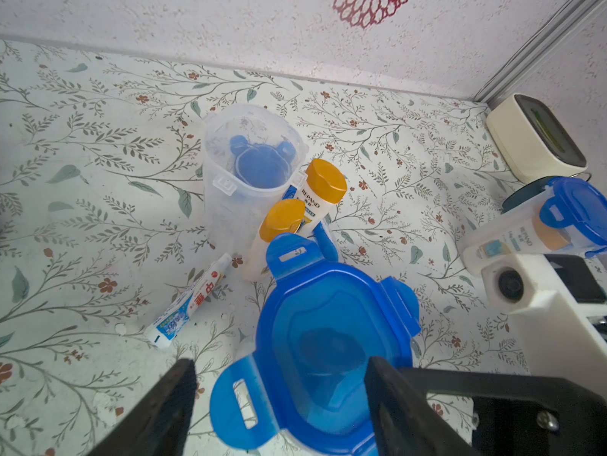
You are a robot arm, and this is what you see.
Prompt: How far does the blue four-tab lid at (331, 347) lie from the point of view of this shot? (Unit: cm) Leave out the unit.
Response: 13.2

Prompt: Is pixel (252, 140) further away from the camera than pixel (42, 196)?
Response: no

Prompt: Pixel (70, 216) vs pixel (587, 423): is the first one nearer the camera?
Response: no

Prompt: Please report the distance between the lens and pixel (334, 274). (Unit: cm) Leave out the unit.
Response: 14.3

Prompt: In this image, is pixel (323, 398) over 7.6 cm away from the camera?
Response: yes

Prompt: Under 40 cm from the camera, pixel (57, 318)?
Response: yes

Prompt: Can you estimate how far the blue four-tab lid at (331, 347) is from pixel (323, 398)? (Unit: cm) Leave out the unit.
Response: 2.1

